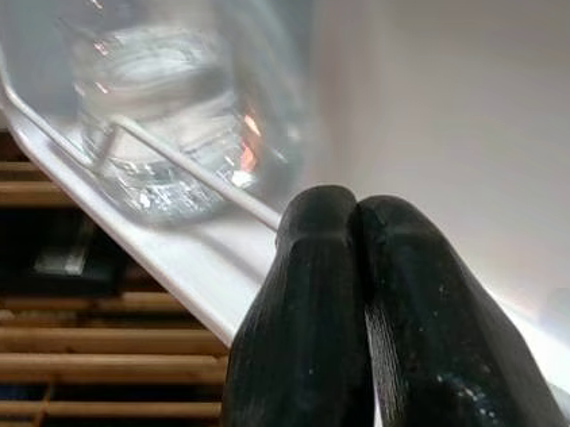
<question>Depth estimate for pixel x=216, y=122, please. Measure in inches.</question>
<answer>~7.6 inches.</answer>
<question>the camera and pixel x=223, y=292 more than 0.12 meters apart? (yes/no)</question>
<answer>Yes.</answer>
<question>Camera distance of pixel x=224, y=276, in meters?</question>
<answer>~0.182 meters.</answer>
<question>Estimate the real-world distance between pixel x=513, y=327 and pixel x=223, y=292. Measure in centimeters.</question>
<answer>~12.2 centimeters.</answer>
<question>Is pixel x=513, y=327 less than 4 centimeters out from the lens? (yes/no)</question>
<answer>No.</answer>
